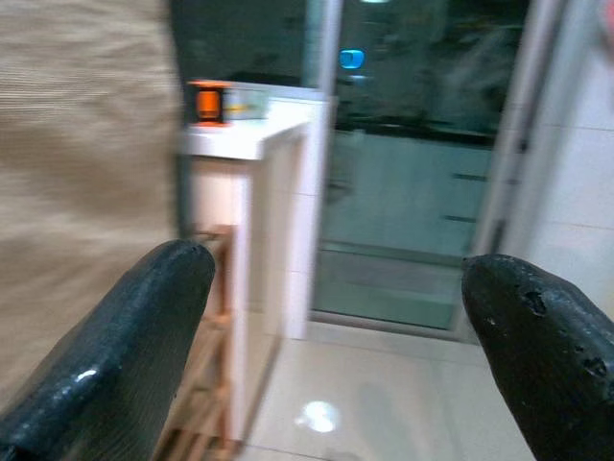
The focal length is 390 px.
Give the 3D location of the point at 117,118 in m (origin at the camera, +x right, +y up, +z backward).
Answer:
(-0.183, 0.102, -0.368)

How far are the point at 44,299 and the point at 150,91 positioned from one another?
237 mm

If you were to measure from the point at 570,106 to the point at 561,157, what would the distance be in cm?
13.0

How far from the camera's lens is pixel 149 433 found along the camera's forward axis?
0.069 m

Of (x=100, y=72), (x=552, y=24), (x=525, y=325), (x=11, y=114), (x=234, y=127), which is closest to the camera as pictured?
(x=525, y=325)

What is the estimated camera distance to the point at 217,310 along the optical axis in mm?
747

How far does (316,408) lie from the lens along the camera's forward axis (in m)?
1.050

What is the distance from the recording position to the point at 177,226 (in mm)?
538

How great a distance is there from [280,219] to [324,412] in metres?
0.531

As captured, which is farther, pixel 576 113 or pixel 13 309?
pixel 576 113

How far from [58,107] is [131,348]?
308 millimetres

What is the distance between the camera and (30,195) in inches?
11.08

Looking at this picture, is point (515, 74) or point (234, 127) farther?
point (515, 74)

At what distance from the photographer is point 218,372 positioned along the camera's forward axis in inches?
31.31

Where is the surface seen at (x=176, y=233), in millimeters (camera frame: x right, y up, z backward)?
(-184, -11, -535)

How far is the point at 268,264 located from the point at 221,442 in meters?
0.404

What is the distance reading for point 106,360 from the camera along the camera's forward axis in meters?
0.058

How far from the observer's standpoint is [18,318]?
0.921 ft

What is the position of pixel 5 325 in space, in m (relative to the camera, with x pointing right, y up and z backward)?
(-0.214, -0.070, -0.271)

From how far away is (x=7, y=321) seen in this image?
272 millimetres

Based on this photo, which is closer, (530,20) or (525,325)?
(525,325)

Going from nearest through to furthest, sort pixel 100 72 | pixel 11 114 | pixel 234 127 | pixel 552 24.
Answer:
pixel 11 114 < pixel 100 72 < pixel 234 127 < pixel 552 24

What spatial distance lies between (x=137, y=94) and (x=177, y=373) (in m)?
0.386
